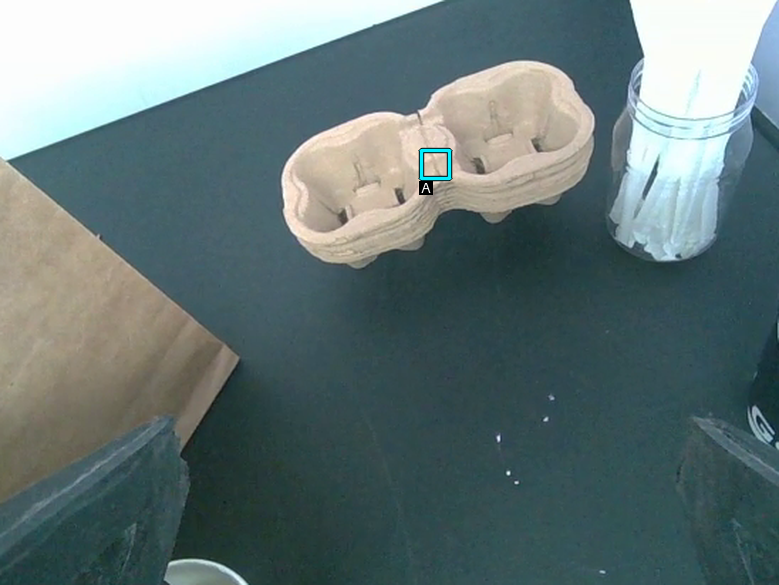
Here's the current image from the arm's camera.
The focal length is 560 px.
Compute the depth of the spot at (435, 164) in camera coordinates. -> about 14.7 inches
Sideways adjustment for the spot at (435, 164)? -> 0.2 inches to the right
